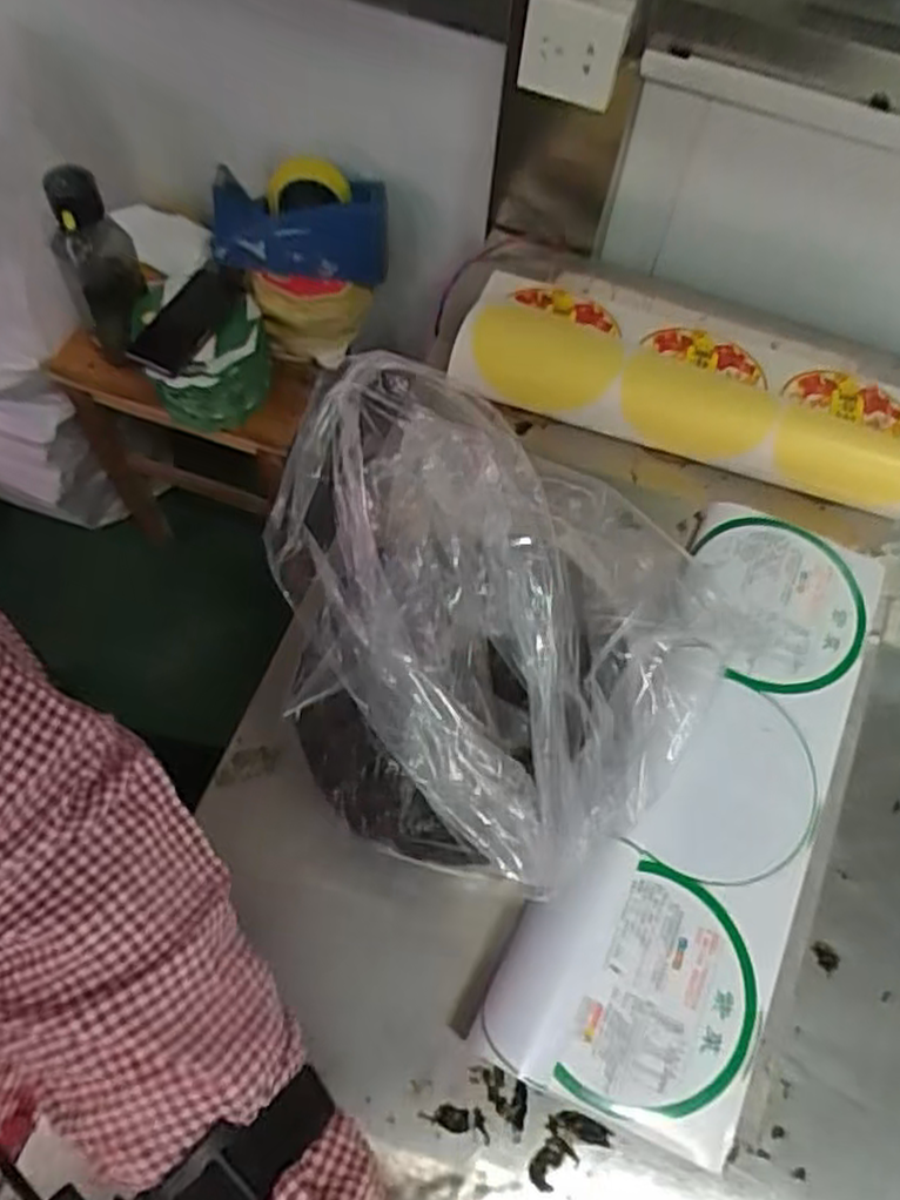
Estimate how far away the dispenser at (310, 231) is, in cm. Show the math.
Edges: (211, 220), (388, 236)
Physical span ~ 21.6 cm
Span in pixels = sqrt((388 - 211)**2 + (236 - 220)**2) = 178 px
Focal length ~ 870 px
Depth = focal length * physical span / span in pixels = 870 * 21.6 / 178 = 105.6 cm
